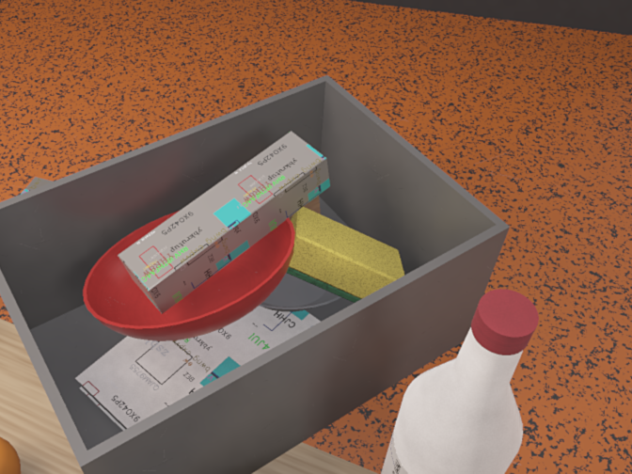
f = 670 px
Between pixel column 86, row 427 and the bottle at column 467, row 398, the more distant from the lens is pixel column 86, row 427.
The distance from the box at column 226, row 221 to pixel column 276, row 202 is 0.048 m.
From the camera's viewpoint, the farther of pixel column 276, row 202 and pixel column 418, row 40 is pixel column 418, row 40.
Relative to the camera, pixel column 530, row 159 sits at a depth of 0.892 m.
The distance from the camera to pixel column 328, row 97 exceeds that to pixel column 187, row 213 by 0.138 m.
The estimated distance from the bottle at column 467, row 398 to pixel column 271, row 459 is 0.266 m.
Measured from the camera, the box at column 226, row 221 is 0.560 m away.
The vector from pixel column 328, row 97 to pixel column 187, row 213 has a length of 0.225 m.
